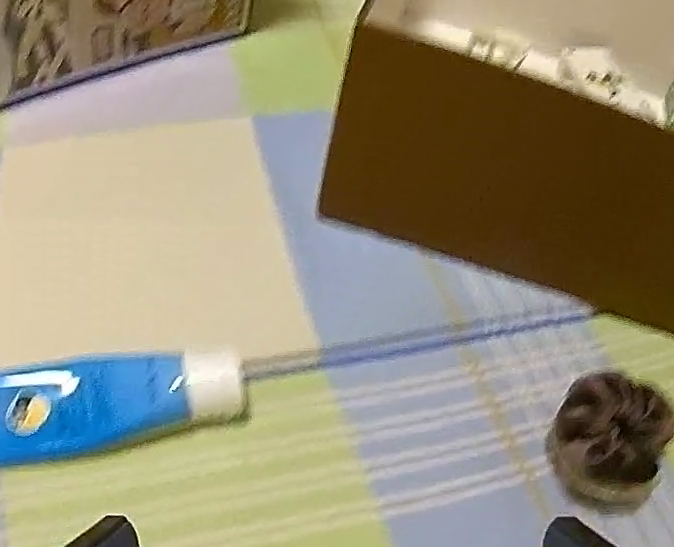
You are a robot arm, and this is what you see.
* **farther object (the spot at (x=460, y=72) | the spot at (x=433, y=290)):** The spot at (x=433, y=290)
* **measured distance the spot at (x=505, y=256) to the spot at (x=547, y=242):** 24 mm
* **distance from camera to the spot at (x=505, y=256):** 377 mm
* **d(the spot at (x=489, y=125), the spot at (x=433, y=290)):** 92 mm
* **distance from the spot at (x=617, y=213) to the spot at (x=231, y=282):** 187 mm
